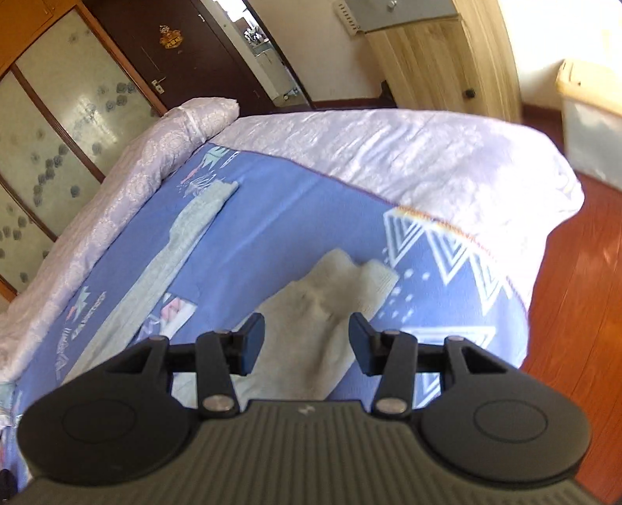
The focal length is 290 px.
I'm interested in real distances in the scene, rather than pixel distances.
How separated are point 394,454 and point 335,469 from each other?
11 mm

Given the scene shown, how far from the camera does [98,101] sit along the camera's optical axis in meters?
1.455

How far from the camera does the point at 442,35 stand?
0.639 m

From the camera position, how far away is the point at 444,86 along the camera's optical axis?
0.788 meters

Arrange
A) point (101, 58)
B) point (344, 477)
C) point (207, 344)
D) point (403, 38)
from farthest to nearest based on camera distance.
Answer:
point (101, 58), point (403, 38), point (207, 344), point (344, 477)

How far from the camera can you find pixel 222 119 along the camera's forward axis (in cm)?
85.7

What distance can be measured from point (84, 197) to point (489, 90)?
2355 millimetres

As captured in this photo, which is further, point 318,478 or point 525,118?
point 525,118

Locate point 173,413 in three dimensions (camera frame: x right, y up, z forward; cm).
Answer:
(-2.9, -3.3, 4.9)

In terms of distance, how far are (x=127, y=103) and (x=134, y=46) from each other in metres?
0.507

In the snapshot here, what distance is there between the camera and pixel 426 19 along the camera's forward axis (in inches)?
25.07

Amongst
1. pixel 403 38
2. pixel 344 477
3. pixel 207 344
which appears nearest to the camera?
pixel 344 477

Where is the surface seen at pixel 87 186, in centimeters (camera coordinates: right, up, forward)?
(-158.0, 47.3, 158.0)

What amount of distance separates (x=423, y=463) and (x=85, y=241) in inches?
40.42

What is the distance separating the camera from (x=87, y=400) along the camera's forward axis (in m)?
0.045

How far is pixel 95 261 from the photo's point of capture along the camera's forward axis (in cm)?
74.2

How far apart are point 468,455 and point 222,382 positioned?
5.8 cm

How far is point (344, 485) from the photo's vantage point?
1.37 inches

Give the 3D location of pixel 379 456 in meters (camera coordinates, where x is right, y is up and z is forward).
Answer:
(0.012, -0.035, 0.040)

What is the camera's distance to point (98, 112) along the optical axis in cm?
148.6

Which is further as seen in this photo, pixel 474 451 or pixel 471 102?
pixel 471 102

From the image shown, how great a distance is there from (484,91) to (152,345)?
1008 mm

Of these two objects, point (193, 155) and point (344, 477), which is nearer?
point (344, 477)
